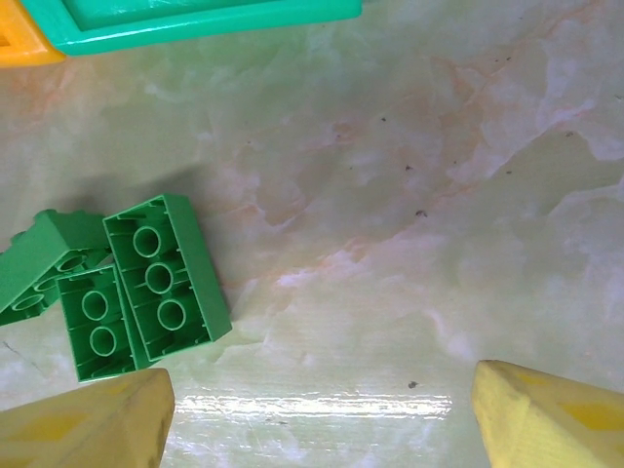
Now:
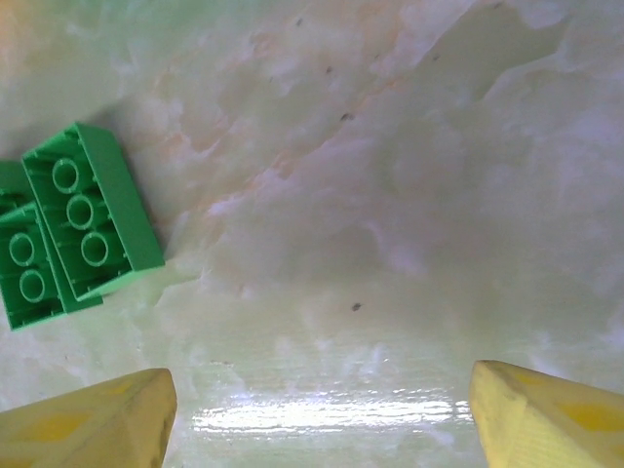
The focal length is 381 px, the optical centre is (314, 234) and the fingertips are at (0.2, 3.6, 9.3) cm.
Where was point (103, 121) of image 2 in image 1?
[177, 183]
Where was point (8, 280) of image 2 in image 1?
[77, 332]
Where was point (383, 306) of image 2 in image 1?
[438, 386]
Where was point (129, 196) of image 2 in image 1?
[204, 262]
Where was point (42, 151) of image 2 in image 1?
[124, 215]
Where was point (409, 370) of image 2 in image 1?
[456, 446]
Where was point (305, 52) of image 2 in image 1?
[386, 147]
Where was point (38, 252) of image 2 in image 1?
[111, 309]
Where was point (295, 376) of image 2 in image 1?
[348, 440]
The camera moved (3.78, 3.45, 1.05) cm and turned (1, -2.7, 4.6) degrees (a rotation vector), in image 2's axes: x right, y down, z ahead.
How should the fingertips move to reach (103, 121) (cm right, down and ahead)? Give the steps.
Match in image 1: (177, 183)
Lens distortion: small
Without the rotation = (177, 183) rotated by (-1, 2.7, -4.6) degrees = (194, 201)
Shift in x = 194 - 103 = 91 px
Pixels from centre = 194 - 314 = -120 px
Depth = (focal length * move right - pixels from centre * move ahead) / shift = (381 * 3.78 - (-120) * 1.05) / 91 = (1440.18 - (-126)) / 91 = 1566.18 / 91 = 17.2 cm
Right of the camera = (x - centre x) * depth / focal length = (103 - 314) * 17.2 / 381 = -9.5 cm
Down from the camera = (y - centre y) * depth / focal length = (121 - 234) * 17.2 / 381 = -5.1 cm
Offset = (right, down, depth) - fingertips = (-9.5, -5.1, 17.2) - (0.2, 3.6, 9.3) = (-9.7, -8.7, 7.9) cm
Between the fingers? no
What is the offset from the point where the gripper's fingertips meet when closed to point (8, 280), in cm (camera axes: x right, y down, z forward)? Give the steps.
Match in image 1: (77, 332)
Lens distortion: small
Without the rotation = (77, 332) rotated by (-1, 2.7, -4.6) degrees = (109, 354)
Shift in x = 109 - 8 = 101 px
Pixels from centre = 109 - 314 = -205 px
Depth = (focal length * move right - pixels from centre * move ahead) / shift = (381 * 3.78 - (-205) * 1.05) / 101 = (1440.18 - (-215.25)) / 101 = 1655.43 / 101 = 16.4 cm
Right of the camera ~ -13.4 cm
Down from the camera ~ 2.0 cm
Offset = (right, down, depth) - fingertips = (-13.4, 2.0, 16.4) - (0.2, 3.6, 9.3) = (-13.6, -1.6, 7.1) cm
Between the fingers? no
